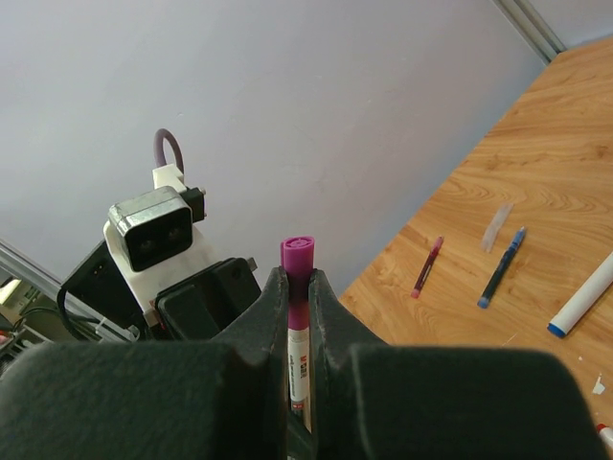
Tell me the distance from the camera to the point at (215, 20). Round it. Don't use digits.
Sixty-eight centimetres.
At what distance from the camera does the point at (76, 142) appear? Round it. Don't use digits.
Sixty-nine centimetres.
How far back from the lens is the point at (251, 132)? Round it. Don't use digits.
Seventy-three centimetres.
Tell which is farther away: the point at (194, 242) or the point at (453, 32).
The point at (453, 32).
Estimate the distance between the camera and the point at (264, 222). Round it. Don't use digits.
Seventy-seven centimetres.
